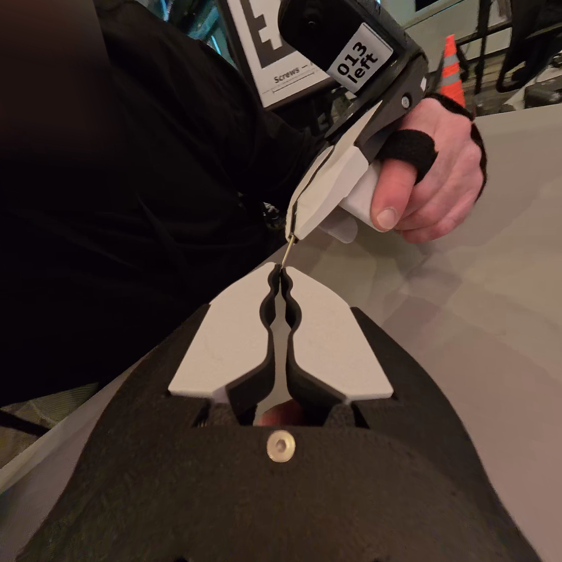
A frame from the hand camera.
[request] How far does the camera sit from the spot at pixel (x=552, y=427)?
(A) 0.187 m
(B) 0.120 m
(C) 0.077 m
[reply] (B) 0.120 m
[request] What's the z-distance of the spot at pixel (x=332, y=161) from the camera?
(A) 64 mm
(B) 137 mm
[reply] (B) 137 mm
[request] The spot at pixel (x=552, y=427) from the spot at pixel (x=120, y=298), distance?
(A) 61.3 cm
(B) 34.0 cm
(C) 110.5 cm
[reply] (B) 34.0 cm
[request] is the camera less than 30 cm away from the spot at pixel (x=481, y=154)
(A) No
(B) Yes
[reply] (B) Yes
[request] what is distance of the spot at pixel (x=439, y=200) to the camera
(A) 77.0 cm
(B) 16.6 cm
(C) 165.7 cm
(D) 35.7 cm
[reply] (B) 16.6 cm
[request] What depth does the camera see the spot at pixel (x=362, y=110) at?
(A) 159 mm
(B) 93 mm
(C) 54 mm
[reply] (A) 159 mm
